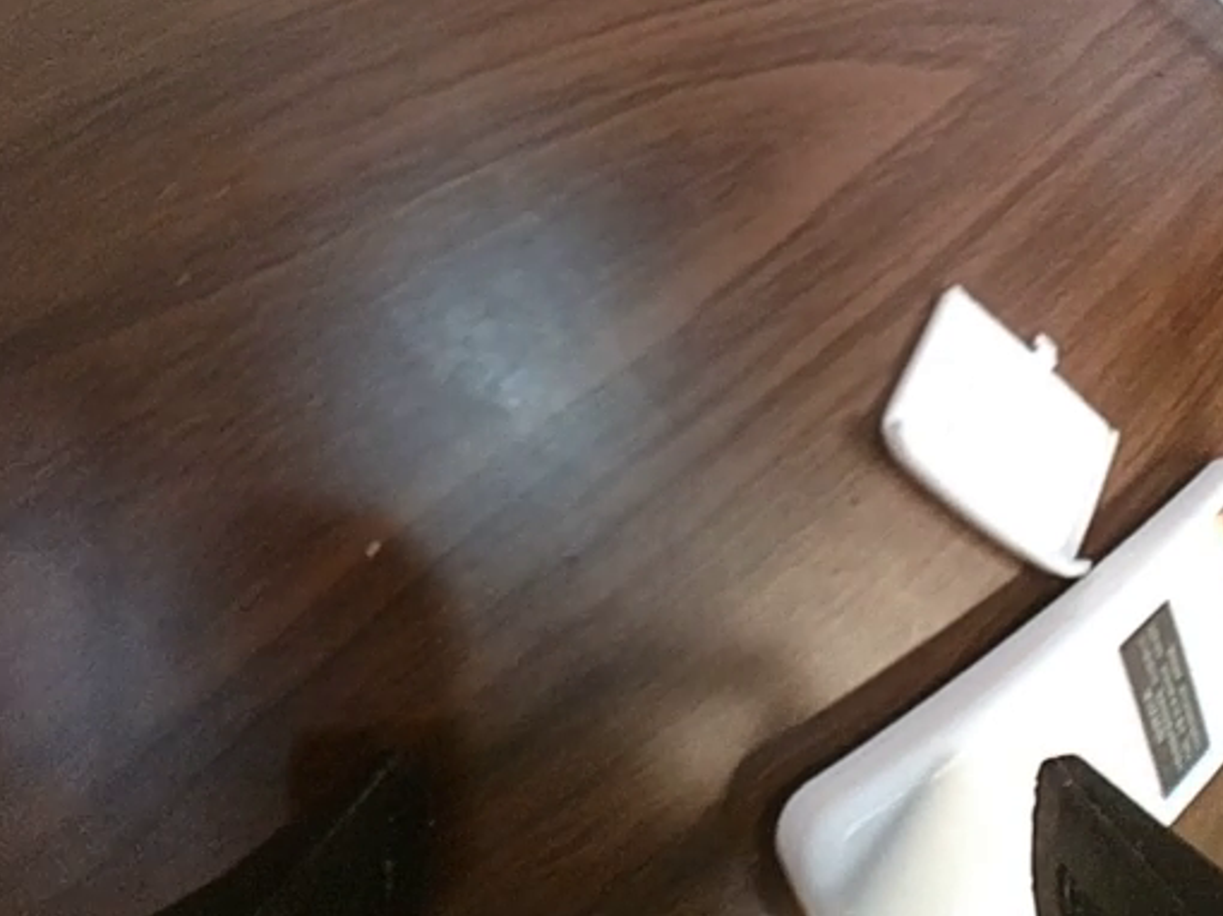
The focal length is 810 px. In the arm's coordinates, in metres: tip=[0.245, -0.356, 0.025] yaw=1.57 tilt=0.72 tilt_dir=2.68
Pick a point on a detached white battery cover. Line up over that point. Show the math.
Detached white battery cover: pixel (984, 423)
Going straight down, the gripper lands at: (680, 770)
Gap right in the picture ≈ 0.054 m
Gap up in the picture ≈ 0.055 m
Picture right, in the arm's axes = (cos(yaw), sin(yaw)) = (cos(1.57), sin(1.57)) = (0.001, 1.000)
Picture up, in the arm's axes = (-sin(yaw), cos(yaw)) = (-1.000, 0.001)
Move = gap right × picture right + gap up × picture up = 0.054 × (0.001, 1.000) + 0.055 × (-1.000, 0.001) = (-0.055, 0.054) m
New position = tip + move = (0.245, -0.356) + (-0.055, 0.054) = (0.190, -0.302) m
Length of the move = √((-0.055)² + 0.054²) = 0.077 m
Already lined up (within 0.02 m)? 0.077 ≥ 0.02, so no
